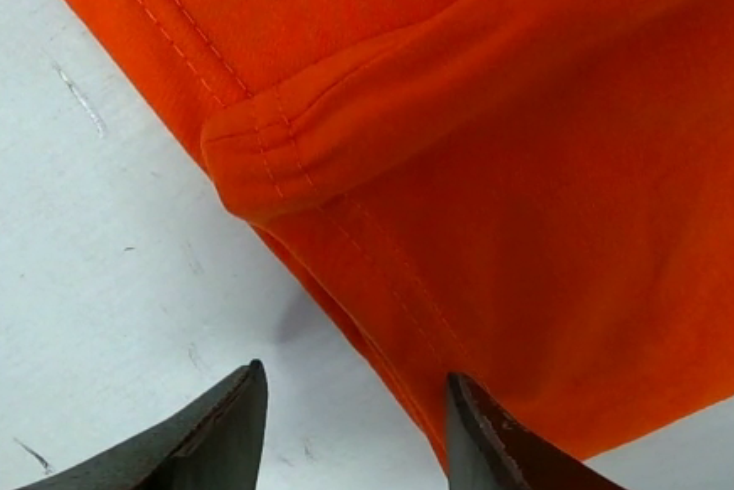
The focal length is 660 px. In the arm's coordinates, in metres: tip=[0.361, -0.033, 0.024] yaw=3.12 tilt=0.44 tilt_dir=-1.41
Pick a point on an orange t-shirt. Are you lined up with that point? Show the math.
Orange t-shirt: pixel (581, 150)
Going straight down, the gripper lands at: (359, 359)
Offset right in the picture ~ 0.045 m
Offset up in the picture ~ 0.053 m
Picture right, in the arm's axes = (cos(yaw), sin(yaw)) = (cos(3.12), sin(3.12)) = (-1.000, 0.022)
Picture up, in the arm's axes = (-sin(yaw), cos(yaw)) = (-0.022, -1.000)
Move = offset right * picture right + offset up * picture up = 0.045 * (-1.000, 0.022) + 0.053 * (-0.022, -1.000) = (-0.046, -0.052) m
Goal = tip + move = (0.361, -0.033) + (-0.046, -0.052) = (0.315, -0.085) m
Distance to move = sqrt((-0.046)**2 + (-0.052)**2) = 0.069 m
Lined up (within 0.02 m)? 0.069 >= 0.02, so no
